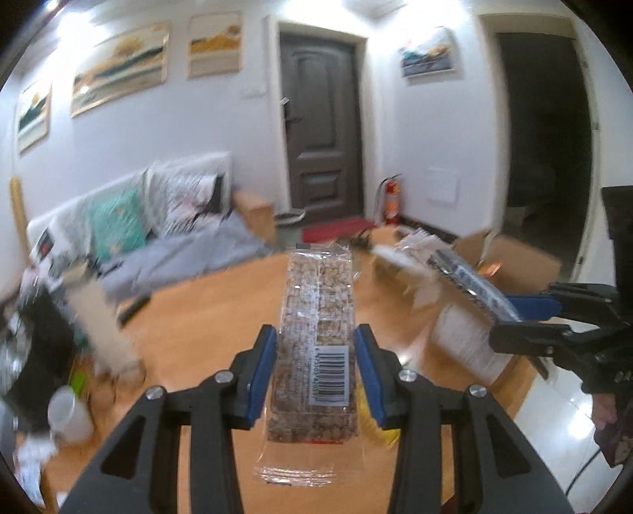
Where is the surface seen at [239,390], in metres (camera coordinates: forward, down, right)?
(0.077, 0.044, -0.027)

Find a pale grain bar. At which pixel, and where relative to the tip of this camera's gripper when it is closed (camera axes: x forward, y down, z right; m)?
[317, 336], offset (-0.007, 0.001, 0.001)

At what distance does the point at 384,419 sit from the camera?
0.224ft

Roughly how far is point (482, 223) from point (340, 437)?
6.554ft

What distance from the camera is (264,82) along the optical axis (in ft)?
4.753

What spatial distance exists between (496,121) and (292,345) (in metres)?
1.943

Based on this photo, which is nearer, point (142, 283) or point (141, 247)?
point (142, 283)

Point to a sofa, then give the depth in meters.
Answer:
(178, 256), 1.100 meters

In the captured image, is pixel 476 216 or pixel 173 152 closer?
pixel 173 152

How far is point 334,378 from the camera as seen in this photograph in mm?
109

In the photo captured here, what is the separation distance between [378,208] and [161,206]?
2.005 metres

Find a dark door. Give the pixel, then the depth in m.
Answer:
(323, 131), 2.066 m

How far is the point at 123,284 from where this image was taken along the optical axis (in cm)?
88.6

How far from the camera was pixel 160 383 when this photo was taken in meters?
0.310

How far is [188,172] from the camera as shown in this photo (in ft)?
4.509

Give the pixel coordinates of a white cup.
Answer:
(69, 411)

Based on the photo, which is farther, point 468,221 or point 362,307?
point 468,221

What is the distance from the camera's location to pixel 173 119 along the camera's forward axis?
4.142 feet

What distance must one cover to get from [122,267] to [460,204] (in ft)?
7.890

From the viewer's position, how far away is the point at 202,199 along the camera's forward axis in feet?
4.565

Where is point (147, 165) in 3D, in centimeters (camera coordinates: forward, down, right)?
(130.1, -72.4, -119.1)
